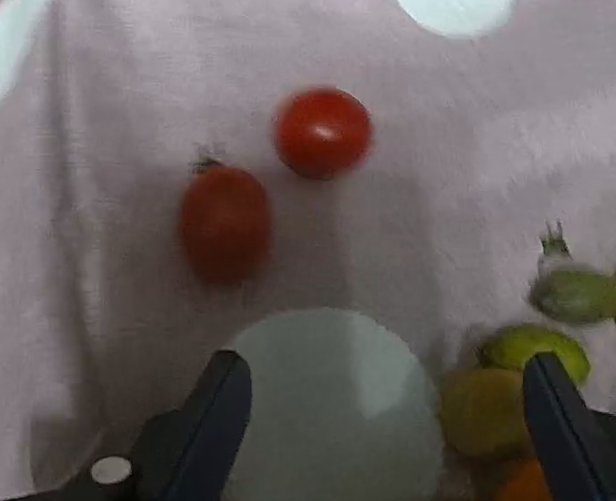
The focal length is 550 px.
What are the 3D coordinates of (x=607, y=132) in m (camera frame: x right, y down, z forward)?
(0.119, -0.047, 0.193)

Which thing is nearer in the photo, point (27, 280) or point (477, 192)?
point (27, 280)

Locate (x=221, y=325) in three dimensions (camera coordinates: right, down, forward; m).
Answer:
(-0.024, 0.020, 0.149)

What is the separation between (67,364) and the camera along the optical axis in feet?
0.376

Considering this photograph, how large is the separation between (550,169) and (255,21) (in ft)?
0.399

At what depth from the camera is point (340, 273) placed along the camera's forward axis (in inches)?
6.40

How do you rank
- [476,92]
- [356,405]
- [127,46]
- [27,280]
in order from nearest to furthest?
[27,280], [356,405], [127,46], [476,92]

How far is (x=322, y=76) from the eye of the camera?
19.0 cm

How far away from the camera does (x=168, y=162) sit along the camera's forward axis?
6.52 inches

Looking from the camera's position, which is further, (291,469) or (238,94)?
(238,94)

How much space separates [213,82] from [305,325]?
88 millimetres

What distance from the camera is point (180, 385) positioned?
0.135 meters

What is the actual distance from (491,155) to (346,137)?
5.8 cm

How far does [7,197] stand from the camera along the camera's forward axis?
13.5 cm

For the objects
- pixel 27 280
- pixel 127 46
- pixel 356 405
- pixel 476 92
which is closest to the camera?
pixel 27 280

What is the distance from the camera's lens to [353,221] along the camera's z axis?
0.561 ft

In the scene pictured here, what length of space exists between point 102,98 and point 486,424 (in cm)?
14.7

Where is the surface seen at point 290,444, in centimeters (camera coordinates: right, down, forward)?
(-0.5, 5.0, 13.7)

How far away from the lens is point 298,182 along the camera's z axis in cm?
17.4

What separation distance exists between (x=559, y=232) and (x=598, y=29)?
11.1cm

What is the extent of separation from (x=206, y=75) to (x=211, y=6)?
29 mm

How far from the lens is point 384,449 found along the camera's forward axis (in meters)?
0.140

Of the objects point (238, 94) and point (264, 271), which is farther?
point (238, 94)
